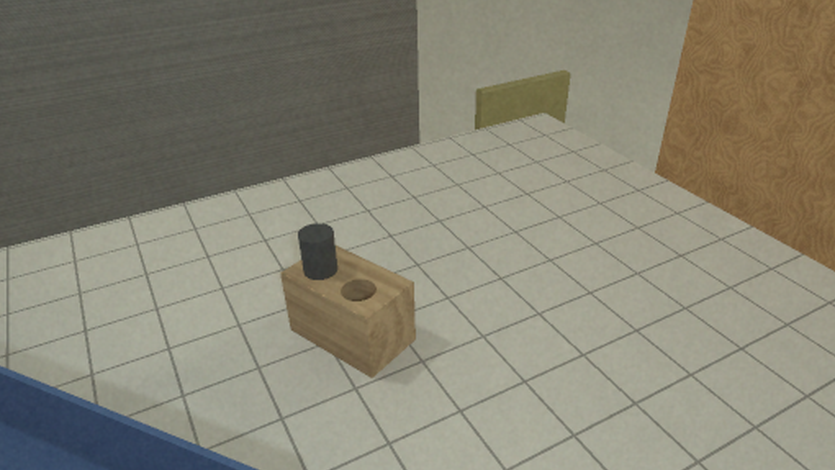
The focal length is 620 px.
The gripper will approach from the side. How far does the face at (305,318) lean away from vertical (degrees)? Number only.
0
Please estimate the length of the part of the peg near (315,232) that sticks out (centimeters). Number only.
2.5
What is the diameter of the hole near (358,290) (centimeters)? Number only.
1.9
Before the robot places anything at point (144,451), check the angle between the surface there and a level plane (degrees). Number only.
90
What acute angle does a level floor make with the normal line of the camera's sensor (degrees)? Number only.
34
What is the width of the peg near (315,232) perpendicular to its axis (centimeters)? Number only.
1.9
